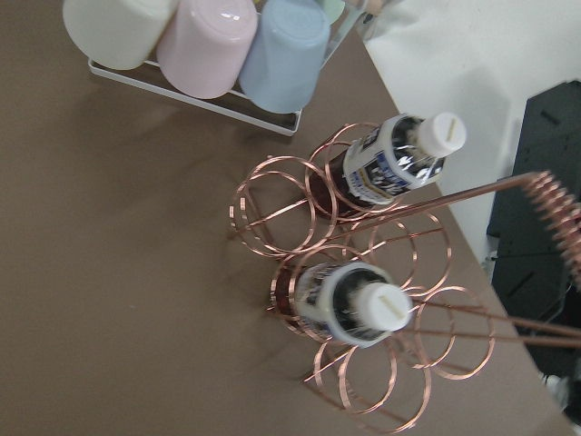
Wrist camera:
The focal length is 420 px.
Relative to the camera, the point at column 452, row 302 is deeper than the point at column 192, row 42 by 15 cm.
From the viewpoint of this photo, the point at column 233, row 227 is 45 cm away.
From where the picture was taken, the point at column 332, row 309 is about 32 cm away.
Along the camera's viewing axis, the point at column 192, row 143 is 46 cm out.
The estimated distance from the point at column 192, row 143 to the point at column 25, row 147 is 16 cm.
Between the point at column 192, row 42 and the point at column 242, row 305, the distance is 25 cm.
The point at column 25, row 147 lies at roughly 42 cm from the camera.
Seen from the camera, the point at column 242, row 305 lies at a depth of 43 cm.
